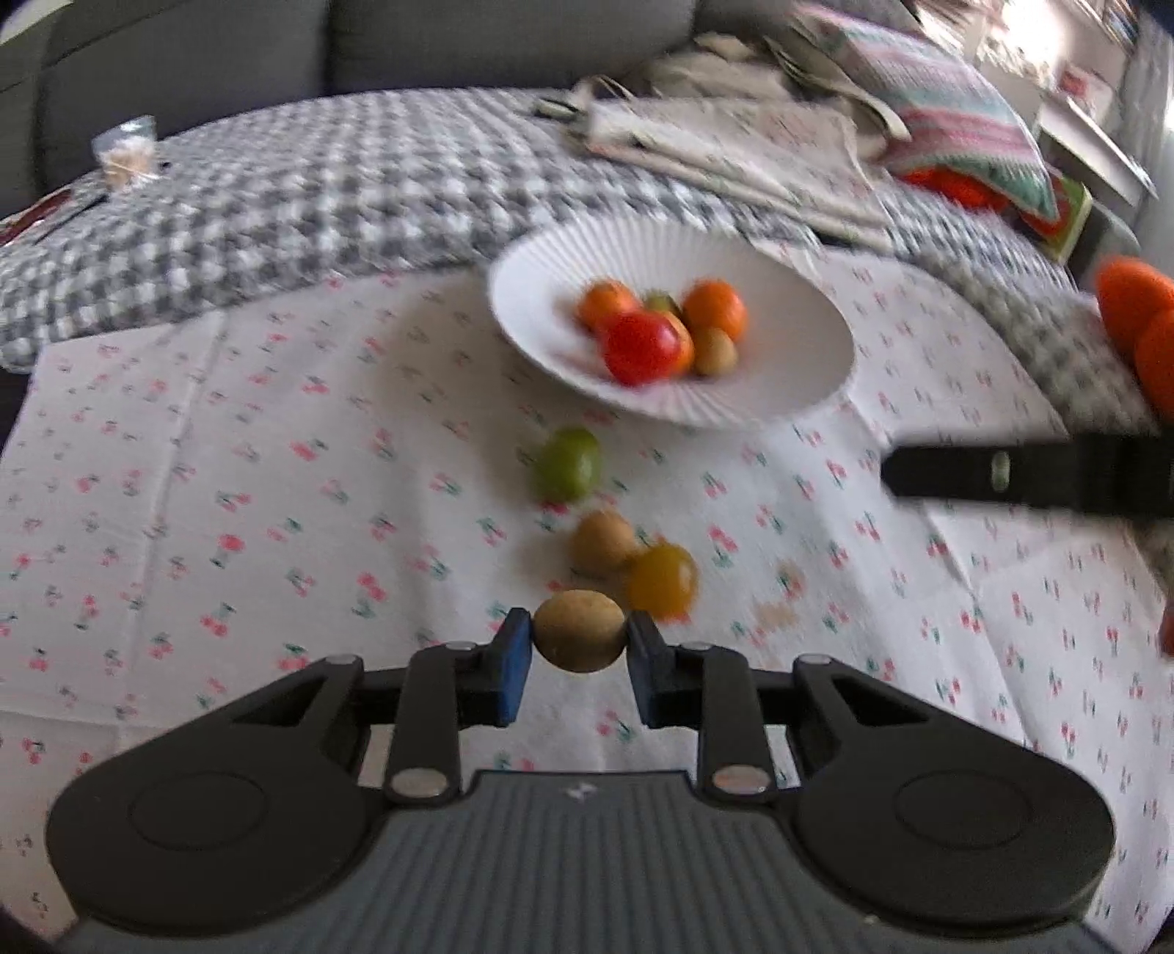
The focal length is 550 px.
### Which half of the frame is the better place to drop a tool that must not touch the part of the white ribbed bowl at <797, 349>, left or right?
left

### Of the small tan fruit at <580, 634> and the red tomato at <642, 346>, is the small tan fruit at <580, 634> the one that isn't nearer the camera?
no

### Which way should the cherry-print cloth at <230, 498> slide to reach the nearer side edge of the photo, right or left?
left

### To tow the white ribbed bowl at <797, 349> further from the centre of the photo, which side of it should the rope be tied to, right or left?
right

